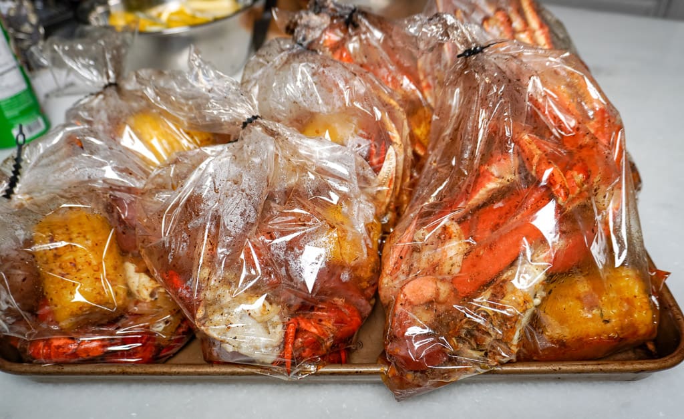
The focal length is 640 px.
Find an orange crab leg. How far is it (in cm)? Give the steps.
Pixel: (503, 241)
Edges: (459, 295), (541, 188)
Size in pixels = √((541 − 459)² + (295 − 188)²) = 135 px
Actual size ≈ 9.0 cm
Distance = focal length × actual size ÷ size in pixels = 640 × 9.0 ÷ 135 = 42.7 cm
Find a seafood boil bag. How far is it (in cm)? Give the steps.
Pixel: (513, 220)
Edges: (502, 363), (530, 48)
Size in pixels = √((530 − 502)² + (363 − 48)²) = 316 px
Actual size ≈ 21.6 cm
Distance = focal length × actual size ÷ size in pixels = 640 × 21.6 ÷ 316 = 43.7 cm
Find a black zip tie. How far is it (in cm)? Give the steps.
Pixel: (474, 51)
Edges: (456, 57), (499, 43)
Size in pixels = √((499 − 456)² + (57 − 43)²) = 45 px
Actual size ≈ 3.5 cm
Distance = focal length × actual size ÷ size in pixels = 640 × 3.5 ÷ 45 = 49.8 cm
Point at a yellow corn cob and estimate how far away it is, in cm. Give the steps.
Pixel: (80, 267)
Edges: (63, 208), (96, 323)
Size in pixels = √((96 − 63)² + (323 − 208)²) = 120 px
Actual size ≈ 8.3 cm
Distance = focal length × actual size ÷ size in pixels = 640 × 8.3 ÷ 120 = 44.3 cm
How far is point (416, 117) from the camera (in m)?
0.56
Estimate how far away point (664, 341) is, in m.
0.44
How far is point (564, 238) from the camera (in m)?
0.42
